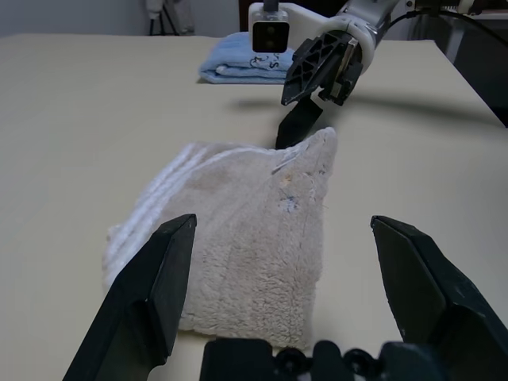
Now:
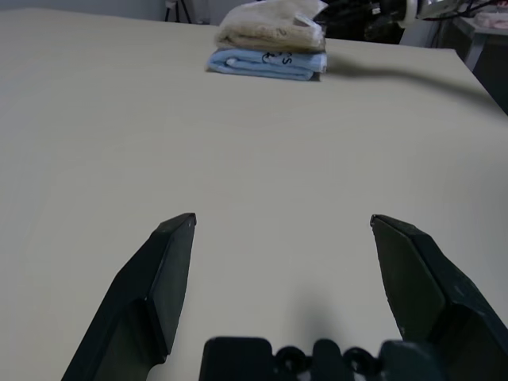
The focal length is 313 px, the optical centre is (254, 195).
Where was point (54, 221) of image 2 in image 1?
[65, 246]
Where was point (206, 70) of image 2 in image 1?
[197, 81]
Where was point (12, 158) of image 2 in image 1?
[20, 187]
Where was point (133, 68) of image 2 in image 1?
[126, 84]
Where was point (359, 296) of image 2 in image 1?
[349, 295]
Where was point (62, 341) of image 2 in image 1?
hidden
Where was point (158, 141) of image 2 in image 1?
[155, 158]
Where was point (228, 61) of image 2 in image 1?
[218, 69]
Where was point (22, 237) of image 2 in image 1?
[37, 264]
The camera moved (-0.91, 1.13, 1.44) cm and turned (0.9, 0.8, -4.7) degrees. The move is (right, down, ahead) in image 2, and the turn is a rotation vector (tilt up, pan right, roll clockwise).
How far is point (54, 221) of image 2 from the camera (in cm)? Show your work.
Same point in image 1: (65, 246)
Lens distortion: small
Without the rotation = (65, 246) rotated by (-0.9, -0.8, 4.7) degrees = (55, 235)
Disparity in y = 235 - 221 = 14 px
Pixels from centre = 235 - 195 = 40 px
Depth = (focal length * move down - pixels from centre * move ahead) / disparity = (313 * 1.13 - 40 * 1.44) / 14 = (353.69 - 57.6) / 14 = 296.09 / 14 = 21.1 cm
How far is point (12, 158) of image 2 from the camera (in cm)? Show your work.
Same point in image 1: (20, 187)
Lens distortion: small
Without the rotation = (20, 187) rotated by (-0.9, -0.8, 4.7) degrees = (15, 172)
Disparity in y = 172 - 158 = 14 px
Pixels from centre = 172 - 195 = -23 px
Depth = (focal length * move down - pixels from centre * move ahead) / disparity = (313 * 1.13 - (-23) * 1.44) / 14 = (353.69 - (-33.12)) / 14 = 386.81 / 14 = 27.6 cm
